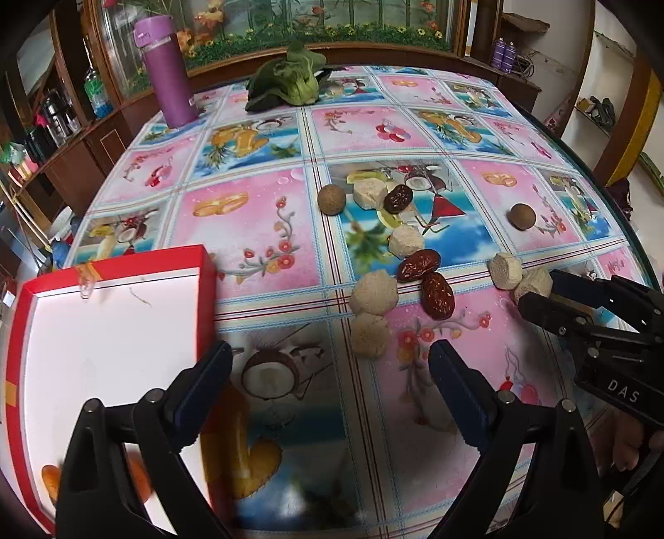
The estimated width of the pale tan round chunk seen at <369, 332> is 2.1 cm.
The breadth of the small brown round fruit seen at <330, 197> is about 2.1 cm.
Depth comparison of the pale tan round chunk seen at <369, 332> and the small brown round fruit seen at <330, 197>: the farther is the small brown round fruit.
